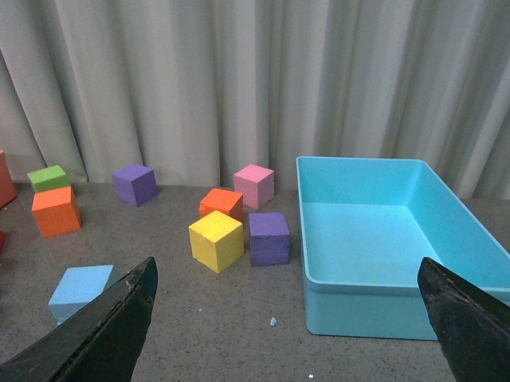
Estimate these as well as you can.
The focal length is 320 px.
depth to the yellow foam cube (millimetres): 449
the yellow foam cube left or right of hand: left
